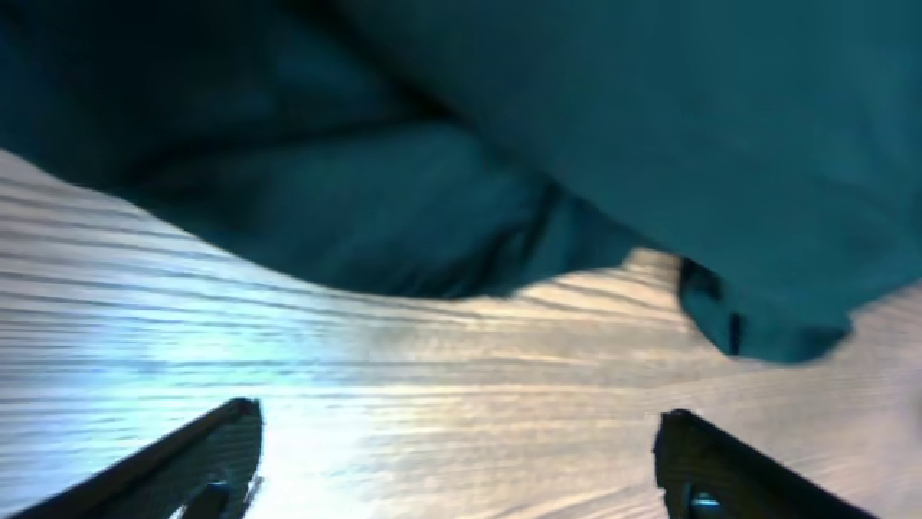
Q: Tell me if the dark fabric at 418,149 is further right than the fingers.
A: no
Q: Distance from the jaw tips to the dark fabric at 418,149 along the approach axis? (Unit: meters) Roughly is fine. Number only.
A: 0.07
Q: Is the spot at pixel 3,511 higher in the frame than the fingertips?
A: no
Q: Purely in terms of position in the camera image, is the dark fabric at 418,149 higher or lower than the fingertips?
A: higher
